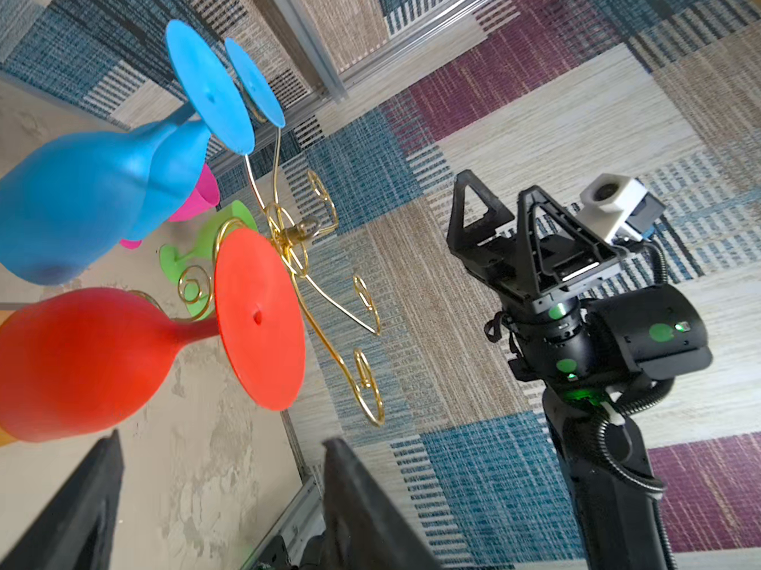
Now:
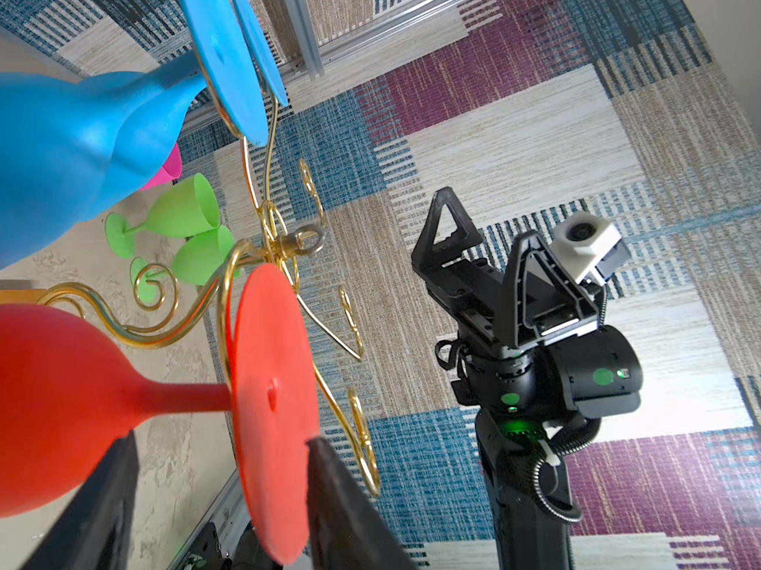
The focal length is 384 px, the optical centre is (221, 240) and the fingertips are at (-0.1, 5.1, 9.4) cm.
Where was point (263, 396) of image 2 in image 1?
[249, 316]
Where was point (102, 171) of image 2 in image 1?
[142, 190]
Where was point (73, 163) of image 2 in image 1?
[121, 186]
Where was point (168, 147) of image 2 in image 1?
[196, 173]
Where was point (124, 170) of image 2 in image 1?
[160, 193]
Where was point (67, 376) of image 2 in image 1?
[124, 324]
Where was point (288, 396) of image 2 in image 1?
[272, 319]
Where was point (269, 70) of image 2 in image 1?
[258, 94]
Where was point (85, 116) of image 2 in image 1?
[125, 153]
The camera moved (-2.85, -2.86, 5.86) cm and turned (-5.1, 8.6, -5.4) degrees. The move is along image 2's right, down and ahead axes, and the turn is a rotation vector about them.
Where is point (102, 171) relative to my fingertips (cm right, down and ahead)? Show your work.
In image 1: (142, 190)
Lens distortion: small
Without the rotation = (142, 190) rotated by (5.1, -8.6, 5.4) degrees = (85, 141)
Parallax in y = 141 - 171 = -30 px
Pixels from centre = 141 - 240 = -99 px
Depth = (focal length * move down - pixels from centre * move ahead) / parallax = (384 * (-2.86) - (-99) * 5.86) / (-30) = (-1098.24 - (-580.14)) / (-30) = -518.1 / (-30) = 17.3 cm
Right of the camera ≈ -5.4 cm
Down from the camera ≈ -2.9 cm
Offset = (right, down, depth) - fingertips = (-5.4, -2.9, 17.3) - (-0.1, 5.1, 9.4) = (-5.3, -8.0, 7.9) cm
Between the fingers? no
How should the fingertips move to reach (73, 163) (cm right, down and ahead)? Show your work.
In image 1: (121, 186)
Lens distortion: small
Without the rotation = (121, 186) rotated by (5.1, -8.6, 5.4) degrees = (62, 134)
Parallax in y = 134 - 163 = -29 px
Pixels from centre = 134 - 240 = -106 px
Depth = (focal length * move down - pixels from centre * move ahead) / parallax = (384 * (-2.86) - (-106) * 5.86) / (-29) = (-1098.24 - (-621.16)) / (-29) = -477.08 / (-29) = 16.5 cm
Right of the camera ≈ -6.3 cm
Down from the camera ≈ -3.1 cm
Offset = (right, down, depth) - fingertips = (-6.3, -3.1, 16.5) - (-0.1, 5.1, 9.4) = (-6.2, -8.2, 7.1) cm
Between the fingers? no
